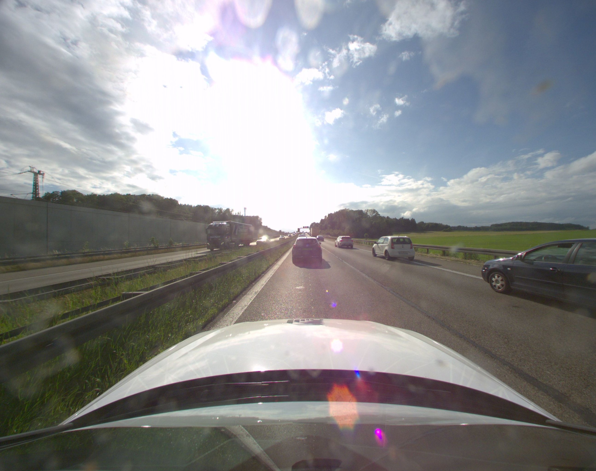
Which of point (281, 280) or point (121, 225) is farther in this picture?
point (121, 225)

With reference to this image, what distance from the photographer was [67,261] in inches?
700

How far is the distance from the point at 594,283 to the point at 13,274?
24239 millimetres

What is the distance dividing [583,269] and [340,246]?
22325 millimetres

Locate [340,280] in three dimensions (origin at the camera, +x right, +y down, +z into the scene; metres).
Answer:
(1.30, 1.55, 7.61)

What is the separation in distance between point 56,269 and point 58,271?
2.25m

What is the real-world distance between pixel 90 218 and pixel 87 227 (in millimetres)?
1055

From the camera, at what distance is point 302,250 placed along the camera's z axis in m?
12.5

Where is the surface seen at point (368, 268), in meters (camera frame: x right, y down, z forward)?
(3.08, 1.54, 10.29)

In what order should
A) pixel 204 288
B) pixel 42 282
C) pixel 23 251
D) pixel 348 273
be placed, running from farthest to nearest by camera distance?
pixel 23 251, pixel 42 282, pixel 348 273, pixel 204 288

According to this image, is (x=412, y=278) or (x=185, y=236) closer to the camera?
(x=412, y=278)

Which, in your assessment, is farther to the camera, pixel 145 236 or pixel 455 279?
pixel 145 236

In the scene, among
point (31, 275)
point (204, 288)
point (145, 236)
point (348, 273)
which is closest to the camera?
point (204, 288)

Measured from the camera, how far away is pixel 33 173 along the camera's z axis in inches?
1518

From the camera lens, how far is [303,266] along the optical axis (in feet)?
37.5

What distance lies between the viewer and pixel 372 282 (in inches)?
281

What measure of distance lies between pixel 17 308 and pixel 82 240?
29977 millimetres

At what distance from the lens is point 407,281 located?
732cm

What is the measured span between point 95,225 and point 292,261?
2793 centimetres

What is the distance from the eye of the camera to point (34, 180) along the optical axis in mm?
38624

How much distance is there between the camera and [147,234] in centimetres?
3586

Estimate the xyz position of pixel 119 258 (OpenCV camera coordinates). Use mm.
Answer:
(-18379, 2383, 22480)

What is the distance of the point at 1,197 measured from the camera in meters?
18.6
